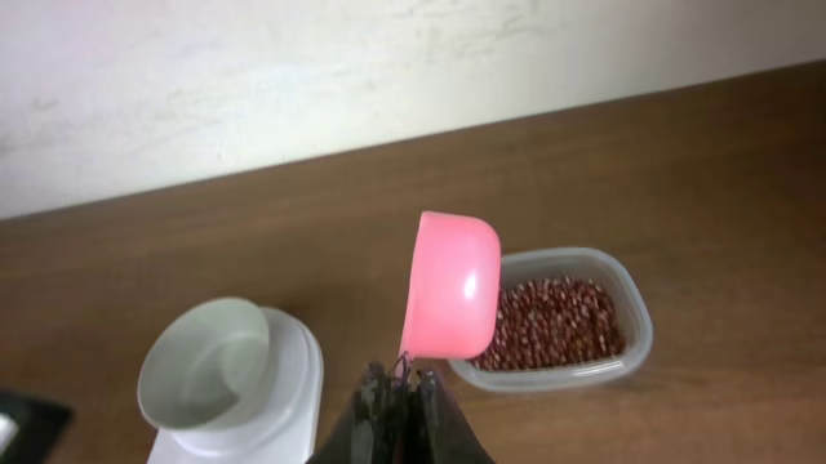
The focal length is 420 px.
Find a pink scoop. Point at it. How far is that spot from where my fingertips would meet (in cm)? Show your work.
Where the fingertips would meet: pixel (408, 385), depth: about 9.5 cm
Pink scoop: pixel (457, 253), depth: about 10.2 cm
Forward = object depth - fingertip depth = 10.2 - 9.5 = 0.7 cm
Right of the fingertips: about 1.2 cm
Down from the fingertips: about -3.0 cm
Straight-line distance = sqrt(forward^2 + right^2 + down^2) = sqrt(0.7^2 + 1.2^2 + (-3.0)^2) = 3.3 cm
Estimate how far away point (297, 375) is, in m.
0.385
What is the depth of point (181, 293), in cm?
53.2
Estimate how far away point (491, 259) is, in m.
0.104
